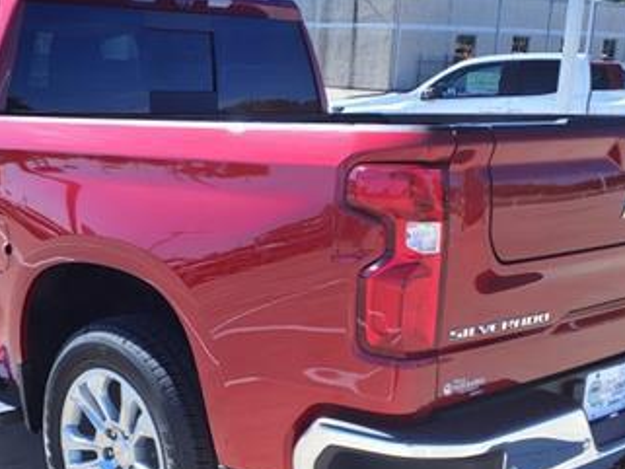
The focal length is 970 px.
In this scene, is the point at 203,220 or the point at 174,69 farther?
the point at 174,69

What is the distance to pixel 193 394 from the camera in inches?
116

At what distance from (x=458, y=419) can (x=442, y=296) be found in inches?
13.7

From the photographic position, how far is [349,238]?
2.47 metres

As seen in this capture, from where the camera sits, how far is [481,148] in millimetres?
2489

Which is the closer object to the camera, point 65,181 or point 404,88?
point 65,181

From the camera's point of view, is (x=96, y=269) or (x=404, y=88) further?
(x=404, y=88)

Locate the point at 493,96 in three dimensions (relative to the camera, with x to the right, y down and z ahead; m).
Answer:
(2.81, -2.16, 15.70)

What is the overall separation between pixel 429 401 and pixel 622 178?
95cm

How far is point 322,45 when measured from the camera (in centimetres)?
5442

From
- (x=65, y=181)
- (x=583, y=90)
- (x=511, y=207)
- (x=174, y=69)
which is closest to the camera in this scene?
(x=511, y=207)

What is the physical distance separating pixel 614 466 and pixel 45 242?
6.75 ft

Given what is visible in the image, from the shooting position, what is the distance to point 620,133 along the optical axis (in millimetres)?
2891

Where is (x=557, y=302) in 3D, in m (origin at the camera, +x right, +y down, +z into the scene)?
(0.69, 0.19, 2.80)

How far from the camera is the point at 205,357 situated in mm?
2831

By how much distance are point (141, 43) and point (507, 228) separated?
86.2 inches

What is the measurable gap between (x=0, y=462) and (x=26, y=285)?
1.25 metres

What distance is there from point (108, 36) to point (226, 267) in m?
1.77

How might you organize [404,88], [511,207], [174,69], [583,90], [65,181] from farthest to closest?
[404,88], [583,90], [174,69], [65,181], [511,207]

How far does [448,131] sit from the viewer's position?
7.96 feet

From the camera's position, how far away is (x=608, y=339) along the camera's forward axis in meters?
3.05

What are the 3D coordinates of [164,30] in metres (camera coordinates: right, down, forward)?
(-0.65, -0.90, 4.27)

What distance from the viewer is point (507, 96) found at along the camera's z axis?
1551 cm
